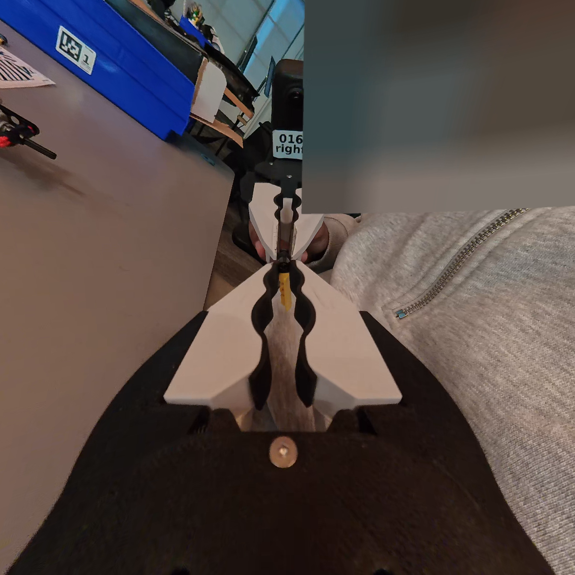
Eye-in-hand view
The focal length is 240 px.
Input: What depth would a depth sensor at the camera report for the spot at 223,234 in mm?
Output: 1713
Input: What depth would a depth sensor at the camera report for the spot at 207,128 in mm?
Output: 2803
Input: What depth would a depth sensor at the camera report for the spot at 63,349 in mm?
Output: 129
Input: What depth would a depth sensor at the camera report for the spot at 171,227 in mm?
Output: 267
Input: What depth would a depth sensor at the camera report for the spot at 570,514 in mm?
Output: 84
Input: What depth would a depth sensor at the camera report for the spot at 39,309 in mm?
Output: 133
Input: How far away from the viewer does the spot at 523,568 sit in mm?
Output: 39
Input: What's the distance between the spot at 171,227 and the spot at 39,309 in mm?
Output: 156
